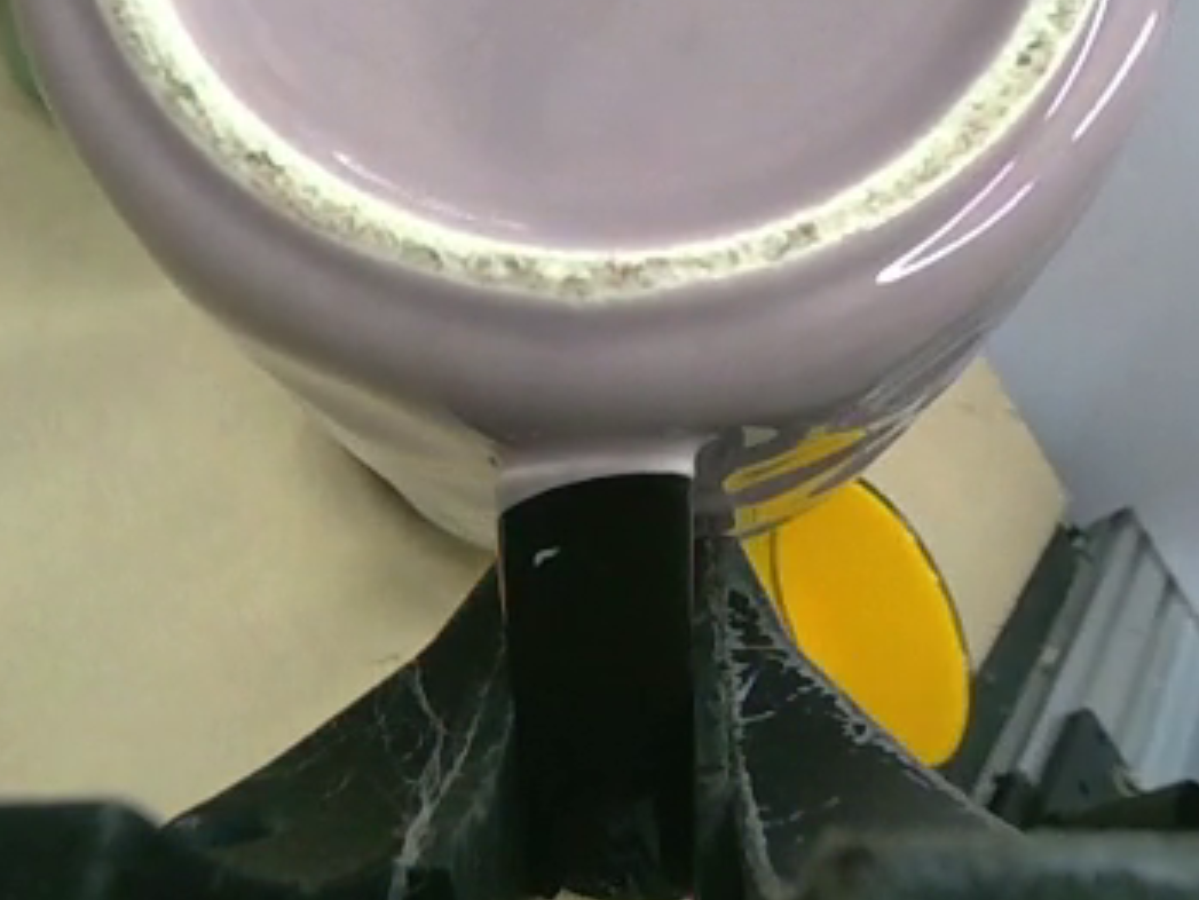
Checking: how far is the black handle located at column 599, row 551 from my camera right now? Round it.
4 in
